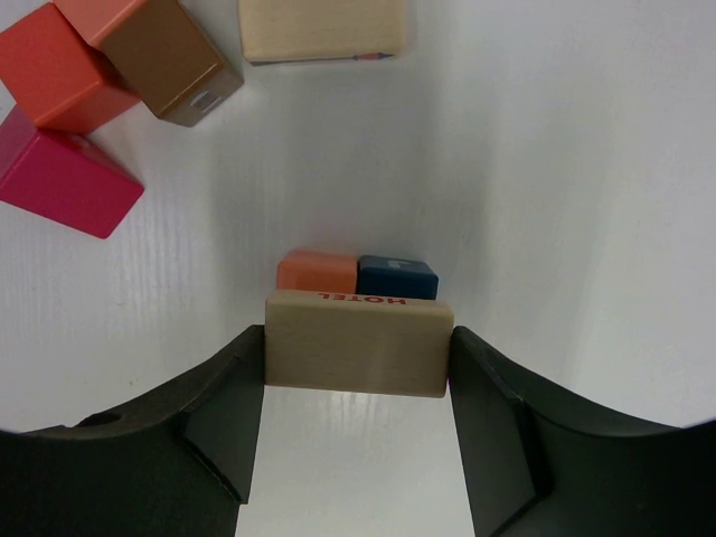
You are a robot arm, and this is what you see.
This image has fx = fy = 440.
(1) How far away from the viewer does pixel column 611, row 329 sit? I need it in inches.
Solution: About 7.9 in
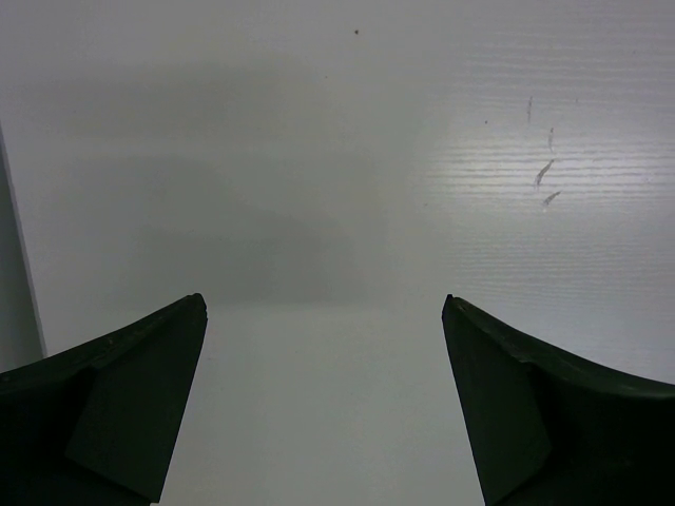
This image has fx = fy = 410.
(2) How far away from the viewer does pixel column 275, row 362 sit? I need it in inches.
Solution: About 11.6 in
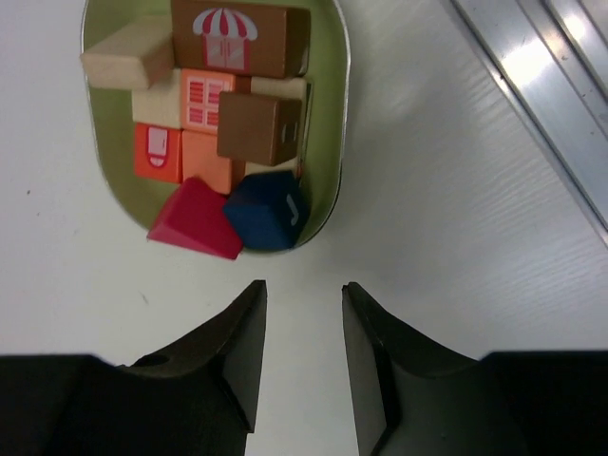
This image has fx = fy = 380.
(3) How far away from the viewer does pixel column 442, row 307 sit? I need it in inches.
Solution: About 8.5 in
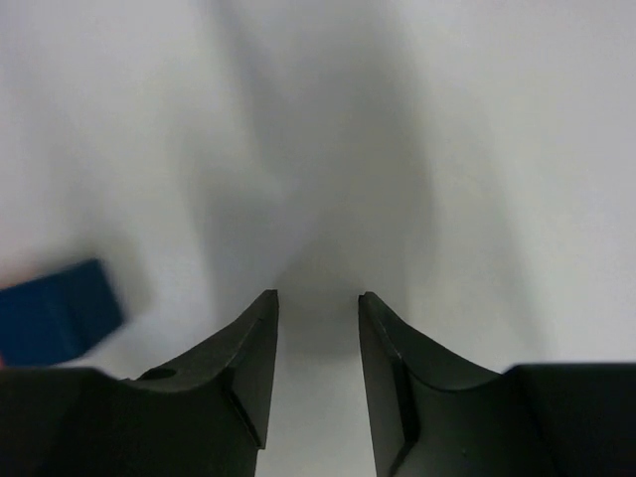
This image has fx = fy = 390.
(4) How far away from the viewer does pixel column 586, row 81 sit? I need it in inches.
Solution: About 5.4 in
